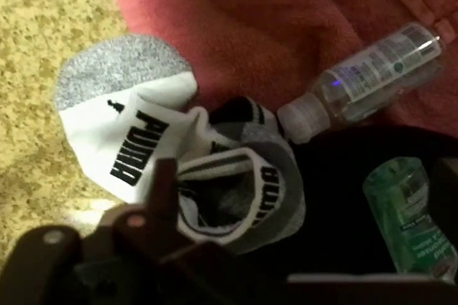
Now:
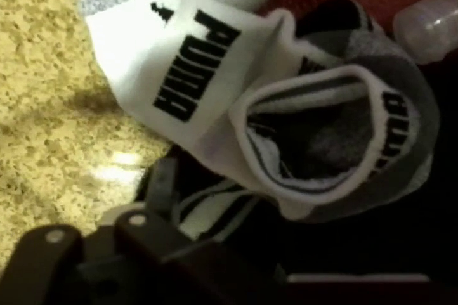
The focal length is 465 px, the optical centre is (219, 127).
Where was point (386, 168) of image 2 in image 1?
[265, 218]
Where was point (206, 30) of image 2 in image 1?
[144, 123]
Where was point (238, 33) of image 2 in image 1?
[167, 125]
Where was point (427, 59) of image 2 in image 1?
[299, 141]
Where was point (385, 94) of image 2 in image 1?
[263, 168]
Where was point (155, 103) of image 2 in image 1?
[111, 172]
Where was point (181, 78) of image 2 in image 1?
[129, 155]
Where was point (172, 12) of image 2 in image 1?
[123, 106]
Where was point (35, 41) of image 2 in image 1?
[20, 127]
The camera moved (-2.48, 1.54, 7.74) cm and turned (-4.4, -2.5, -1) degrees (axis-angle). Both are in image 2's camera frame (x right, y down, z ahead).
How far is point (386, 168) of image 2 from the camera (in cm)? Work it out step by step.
Same point in image 1: (265, 218)
Lens distortion: small
With the camera's turn undone = (265, 218) rotated by (4.4, 2.5, 1) degrees = (284, 183)
Parallax in x = 284 - 386 = -102 px
Pixels from centre = 284 - 219 = 65 px
Depth = (focal length * move right - pixels from centre * move ahead) / parallax = (465 * (-2.48) - 65 * 7.74) / (-102) = (-1153.2 - 503.1) / (-102) = -1656.3 / (-102) = 16.2 cm
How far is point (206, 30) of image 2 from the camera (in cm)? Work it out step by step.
Same point in image 1: (144, 123)
Lens distortion: small
With the camera's turn undone = (144, 123) rotated by (4.4, 2.5, 1) degrees = (165, 86)
Parallax in y = 86 - 30 = 56 px
Pixels from centre = 86 - 127 = -41 px
Depth = (focal length * move down - pixels from centre * move ahead) / parallax = (465 * 1.54 - (-41) * 7.74) / 56 = (716.1 - (-317.34)) / 56 = 1033.44 / 56 = 18.5 cm
